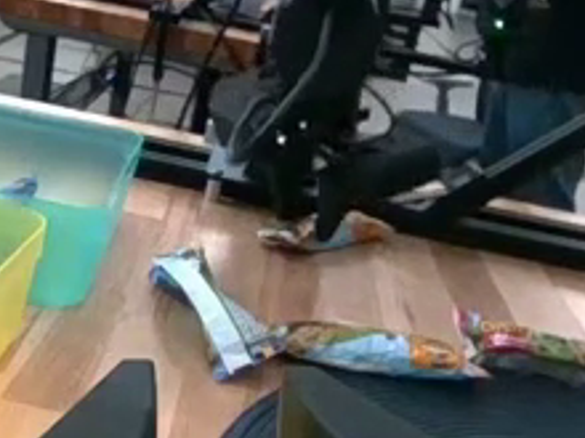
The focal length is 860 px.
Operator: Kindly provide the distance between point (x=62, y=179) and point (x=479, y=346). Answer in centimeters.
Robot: Approximately 34.3 cm.
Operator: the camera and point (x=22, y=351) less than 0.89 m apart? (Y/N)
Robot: Y
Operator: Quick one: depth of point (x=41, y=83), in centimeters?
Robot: I'd say 188.8 cm.
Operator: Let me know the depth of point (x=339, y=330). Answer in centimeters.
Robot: Roughly 51.5 cm from the viewpoint.
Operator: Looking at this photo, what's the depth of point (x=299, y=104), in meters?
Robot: 0.558 m.
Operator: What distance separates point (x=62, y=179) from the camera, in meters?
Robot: Roughly 0.678 m.
